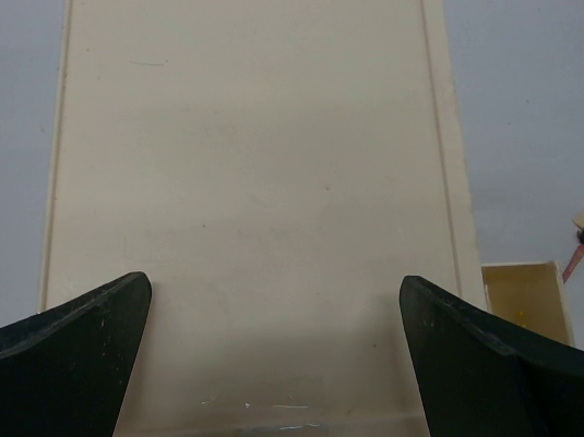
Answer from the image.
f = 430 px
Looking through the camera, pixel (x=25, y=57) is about 42.2 centimeters away.
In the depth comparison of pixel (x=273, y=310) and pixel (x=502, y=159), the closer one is pixel (x=273, y=310).
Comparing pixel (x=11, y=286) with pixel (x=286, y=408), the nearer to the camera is pixel (x=286, y=408).
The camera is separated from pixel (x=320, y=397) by 15.4 centimeters.
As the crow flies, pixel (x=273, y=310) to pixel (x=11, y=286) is 31.5 centimeters.
